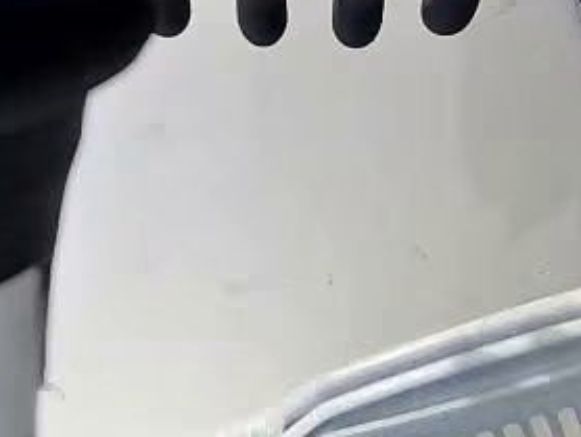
<question>Estimate depth: the surface at x=235, y=375.</question>
<answer>0.652 meters</answer>
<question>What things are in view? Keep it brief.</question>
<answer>Black gripper parts, a pale surface, a whitish-blue rimmed object</answer>
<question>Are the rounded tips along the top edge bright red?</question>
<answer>No, they're black.</answer>
<question>Okay, the surface at x=352, y=310 versus the surface at x=32, y=95: which one's closer to the camera?</question>
<answer>The surface at x=32, y=95</answer>
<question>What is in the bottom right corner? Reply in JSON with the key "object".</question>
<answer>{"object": "pale blue object with a raised whitish rim"}</answer>
